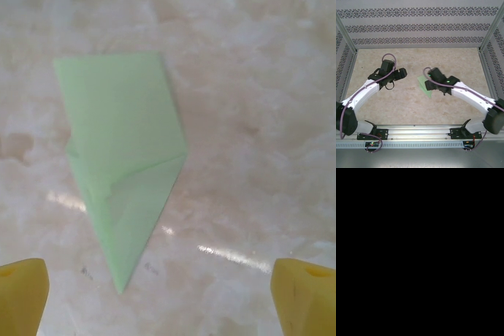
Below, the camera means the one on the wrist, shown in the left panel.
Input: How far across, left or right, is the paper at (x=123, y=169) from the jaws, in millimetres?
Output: Approximately 32mm to the left.
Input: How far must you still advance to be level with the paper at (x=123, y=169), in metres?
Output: Around 0.16m to go.
